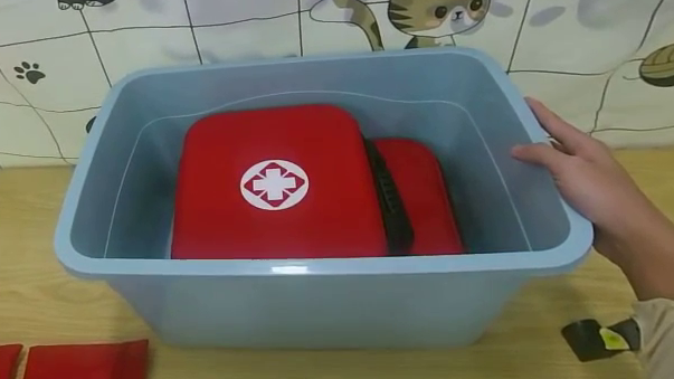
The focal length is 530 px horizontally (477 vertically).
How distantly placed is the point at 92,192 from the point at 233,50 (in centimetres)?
24.4

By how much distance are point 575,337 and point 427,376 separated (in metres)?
0.164

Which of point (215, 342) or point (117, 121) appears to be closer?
point (117, 121)

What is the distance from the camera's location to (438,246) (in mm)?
560

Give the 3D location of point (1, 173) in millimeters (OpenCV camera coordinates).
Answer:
(-496, -20, 716)

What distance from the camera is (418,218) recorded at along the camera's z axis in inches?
22.54

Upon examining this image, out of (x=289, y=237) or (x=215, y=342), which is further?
(x=215, y=342)

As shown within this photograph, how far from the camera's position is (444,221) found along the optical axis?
0.581 metres

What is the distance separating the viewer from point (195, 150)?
0.558 metres

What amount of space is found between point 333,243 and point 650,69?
0.454 metres

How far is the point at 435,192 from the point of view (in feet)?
1.958

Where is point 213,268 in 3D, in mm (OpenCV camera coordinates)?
(-95, 68, 408)

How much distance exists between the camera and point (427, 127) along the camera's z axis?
25.62 inches

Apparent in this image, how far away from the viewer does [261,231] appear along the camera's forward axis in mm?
490

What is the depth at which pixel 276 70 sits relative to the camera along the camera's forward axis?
22.63 inches

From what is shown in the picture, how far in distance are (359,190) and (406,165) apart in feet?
0.326

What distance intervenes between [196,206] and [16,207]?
1.183 feet

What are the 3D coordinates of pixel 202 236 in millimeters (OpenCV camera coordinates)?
(-124, 50, 486)

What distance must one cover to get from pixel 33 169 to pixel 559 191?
0.686 meters

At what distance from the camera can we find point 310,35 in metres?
0.588
